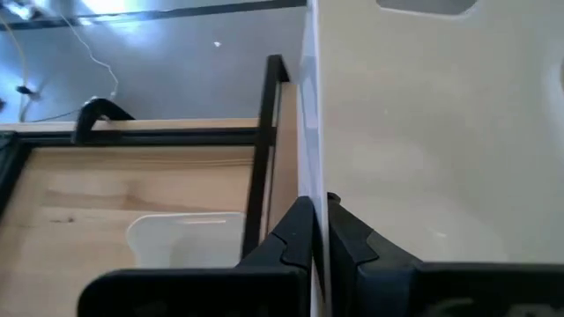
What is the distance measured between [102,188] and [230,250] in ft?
0.723

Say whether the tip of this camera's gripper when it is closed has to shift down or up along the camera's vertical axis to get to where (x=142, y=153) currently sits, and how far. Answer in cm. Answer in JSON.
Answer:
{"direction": "up", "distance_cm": 2.7}

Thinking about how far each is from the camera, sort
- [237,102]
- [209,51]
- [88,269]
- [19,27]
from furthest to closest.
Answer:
[19,27] > [209,51] > [237,102] > [88,269]

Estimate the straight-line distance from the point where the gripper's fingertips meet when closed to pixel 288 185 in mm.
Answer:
110

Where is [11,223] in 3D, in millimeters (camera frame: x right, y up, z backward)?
(-403, -93, -414)

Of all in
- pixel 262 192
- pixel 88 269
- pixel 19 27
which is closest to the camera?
pixel 262 192

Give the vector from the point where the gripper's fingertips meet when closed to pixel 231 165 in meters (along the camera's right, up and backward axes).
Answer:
(-0.088, 0.010, -0.288)

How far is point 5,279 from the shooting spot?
38.2cm

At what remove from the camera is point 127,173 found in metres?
0.418

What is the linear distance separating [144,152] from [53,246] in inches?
6.82

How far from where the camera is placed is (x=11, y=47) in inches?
79.78

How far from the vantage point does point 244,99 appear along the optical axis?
5.074 feet

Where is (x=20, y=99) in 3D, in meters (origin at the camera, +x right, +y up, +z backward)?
(-1.705, 0.387, -1.810)

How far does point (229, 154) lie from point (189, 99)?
4.369 feet

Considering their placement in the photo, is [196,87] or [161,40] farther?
[161,40]

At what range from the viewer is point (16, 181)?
441 mm

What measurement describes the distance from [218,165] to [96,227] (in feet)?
0.616

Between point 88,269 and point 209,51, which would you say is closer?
point 88,269

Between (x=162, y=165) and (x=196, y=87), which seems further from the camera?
(x=196, y=87)

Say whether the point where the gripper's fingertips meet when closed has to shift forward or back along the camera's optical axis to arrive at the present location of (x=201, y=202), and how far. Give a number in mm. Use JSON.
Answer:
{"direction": "forward", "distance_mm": 273}

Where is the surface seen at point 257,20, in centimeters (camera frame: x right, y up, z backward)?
(-18.4, 86.6, -177.3)

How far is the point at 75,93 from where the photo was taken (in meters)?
1.755

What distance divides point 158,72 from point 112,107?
1.434 m

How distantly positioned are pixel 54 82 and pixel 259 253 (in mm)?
2367

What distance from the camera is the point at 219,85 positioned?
63.45 inches

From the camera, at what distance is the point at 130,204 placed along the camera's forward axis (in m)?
0.397

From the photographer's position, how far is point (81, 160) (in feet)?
1.439
